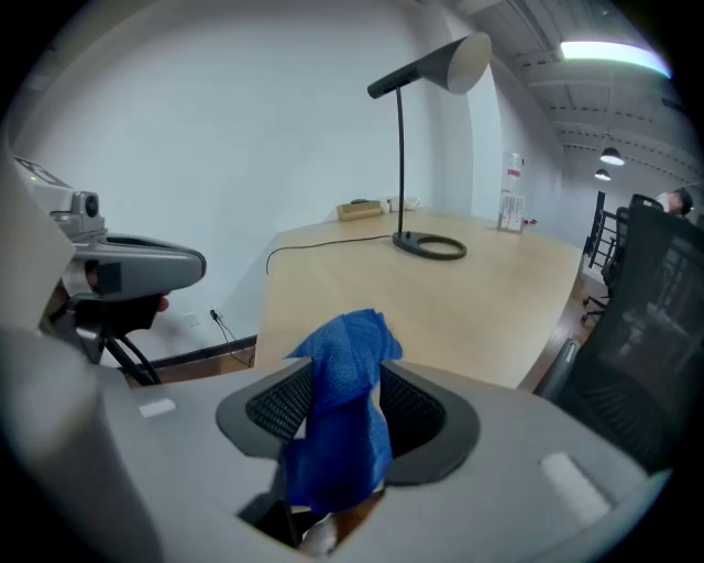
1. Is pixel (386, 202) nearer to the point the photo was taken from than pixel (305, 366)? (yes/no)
no
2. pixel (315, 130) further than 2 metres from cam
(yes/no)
no
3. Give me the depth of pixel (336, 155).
0.825 metres
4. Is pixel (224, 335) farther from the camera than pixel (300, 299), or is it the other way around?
pixel (224, 335)
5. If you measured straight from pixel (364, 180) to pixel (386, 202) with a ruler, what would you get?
0.196 metres
